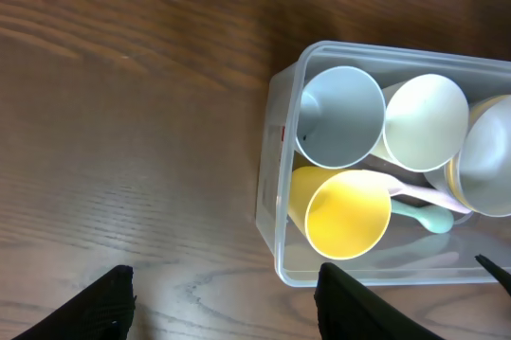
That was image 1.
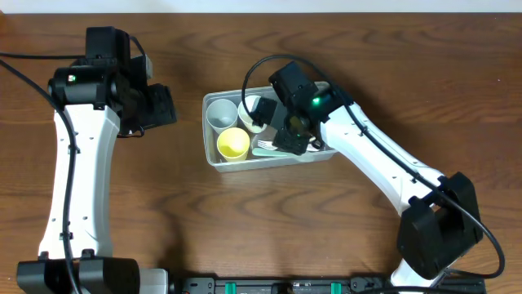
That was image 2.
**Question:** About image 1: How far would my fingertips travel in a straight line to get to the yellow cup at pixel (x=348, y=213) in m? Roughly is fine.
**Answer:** 0.22m

